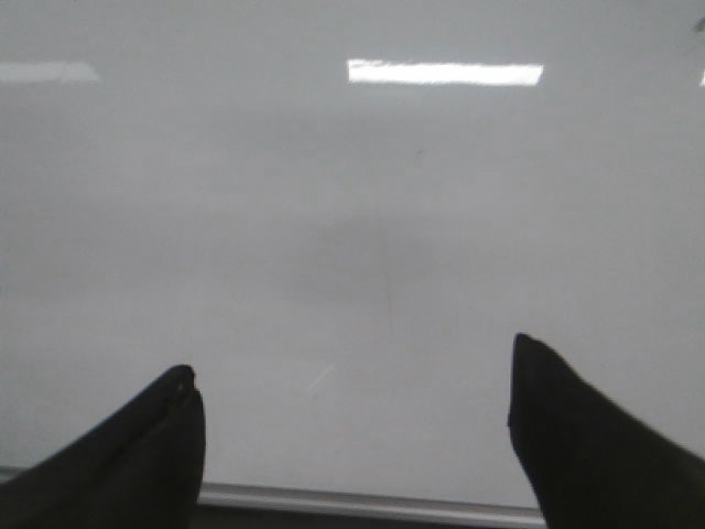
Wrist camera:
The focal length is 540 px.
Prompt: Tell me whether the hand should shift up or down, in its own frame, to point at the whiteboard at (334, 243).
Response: Move the gripper down.

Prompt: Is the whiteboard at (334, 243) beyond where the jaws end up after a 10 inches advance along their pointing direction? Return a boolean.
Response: false

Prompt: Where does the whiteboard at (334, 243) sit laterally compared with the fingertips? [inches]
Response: Should be 0.5 inches to the left.

